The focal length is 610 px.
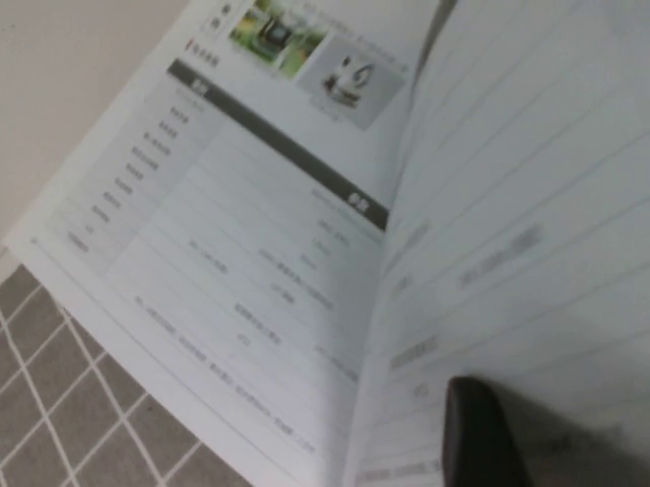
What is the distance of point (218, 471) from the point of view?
275mm

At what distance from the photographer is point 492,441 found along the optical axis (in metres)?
0.090

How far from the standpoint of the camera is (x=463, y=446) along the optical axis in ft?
0.290

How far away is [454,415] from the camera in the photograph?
3.96 inches

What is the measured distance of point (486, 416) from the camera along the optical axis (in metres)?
0.097

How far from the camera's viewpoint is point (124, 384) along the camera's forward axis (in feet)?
1.091

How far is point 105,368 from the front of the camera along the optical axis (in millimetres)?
346

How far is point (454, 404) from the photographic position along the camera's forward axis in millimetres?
104

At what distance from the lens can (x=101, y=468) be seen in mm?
314
